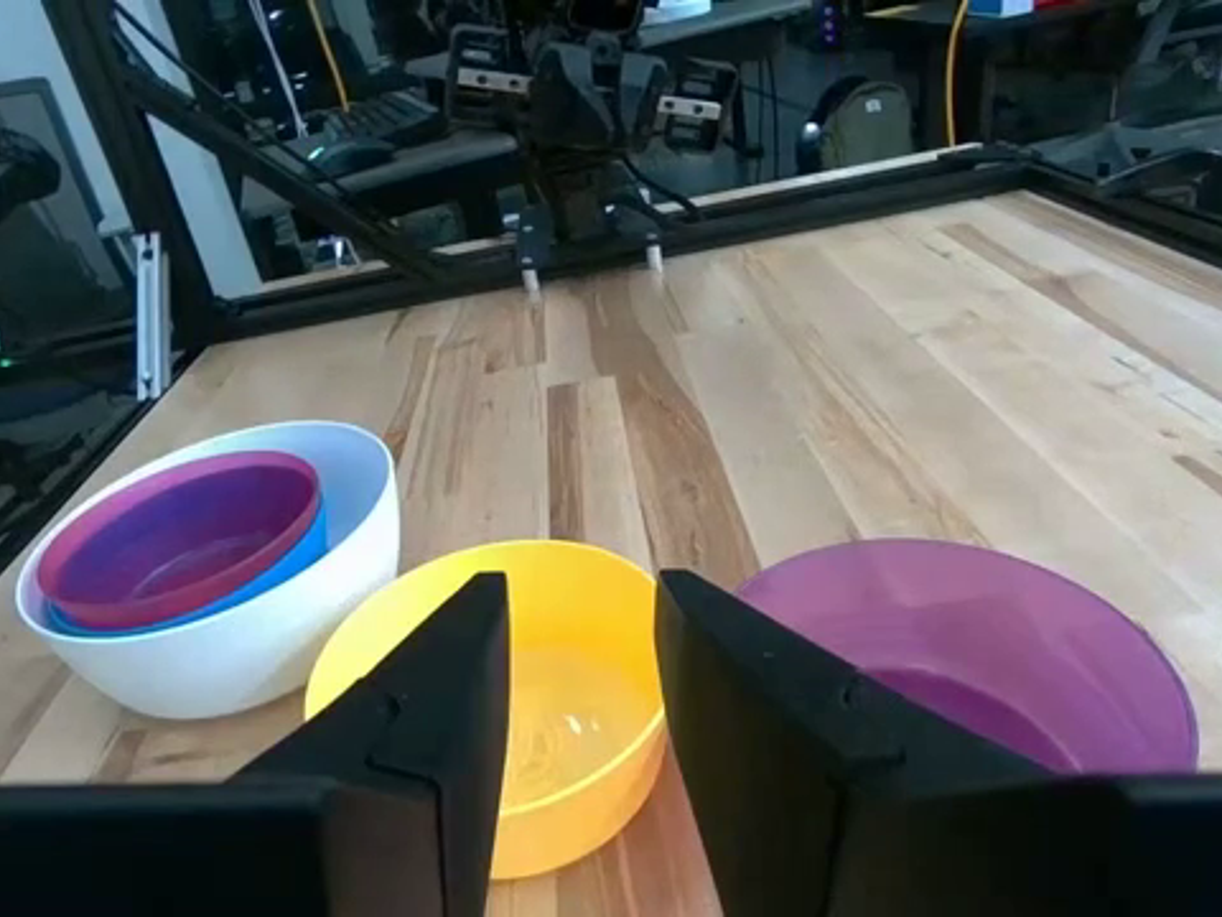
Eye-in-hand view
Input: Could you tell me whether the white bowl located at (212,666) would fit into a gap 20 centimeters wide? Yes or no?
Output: yes
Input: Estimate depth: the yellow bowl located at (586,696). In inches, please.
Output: Around 11 inches.
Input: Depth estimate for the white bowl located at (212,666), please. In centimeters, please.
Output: It's 30 centimeters away.
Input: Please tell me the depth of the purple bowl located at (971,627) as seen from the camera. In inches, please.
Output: It's about 10 inches away.
